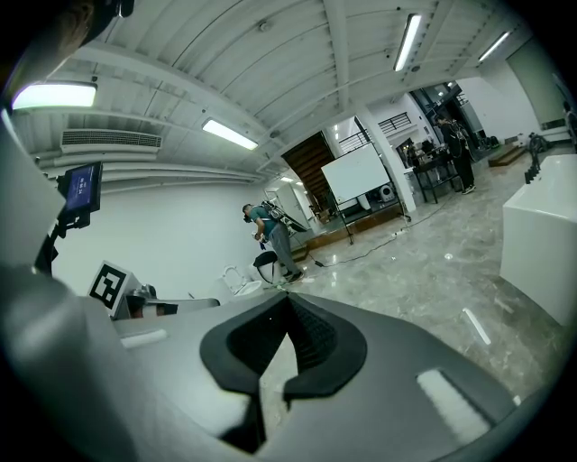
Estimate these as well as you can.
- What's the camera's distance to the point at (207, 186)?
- Approx. 2.71 m
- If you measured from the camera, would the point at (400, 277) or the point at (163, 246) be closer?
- The point at (400, 277)
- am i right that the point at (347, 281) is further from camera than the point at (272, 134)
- No
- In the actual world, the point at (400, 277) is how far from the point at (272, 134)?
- Approx. 2.83 m
